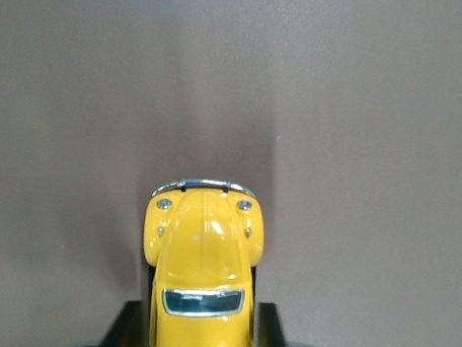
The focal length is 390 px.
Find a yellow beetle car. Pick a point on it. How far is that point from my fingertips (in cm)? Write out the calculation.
Where the fingertips would meet: pixel (203, 324), depth ≈ 16.4 cm
Yellow beetle car: pixel (203, 225), depth ≈ 14.2 cm
Ahead = object depth - fingertip depth = 14.2 - 16.4 = -2.2 cm
Right of the fingertips ≈ 0.1 cm
Down from the fingertips ≈ -4.4 cm
Straight-line distance = √(ahead² + right² + down²) = √((-2.2)² + 0.1² + (-4.4)²) = 4.9 cm
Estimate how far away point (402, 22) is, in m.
0.166
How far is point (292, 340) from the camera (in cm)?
18.2
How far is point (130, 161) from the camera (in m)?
0.164
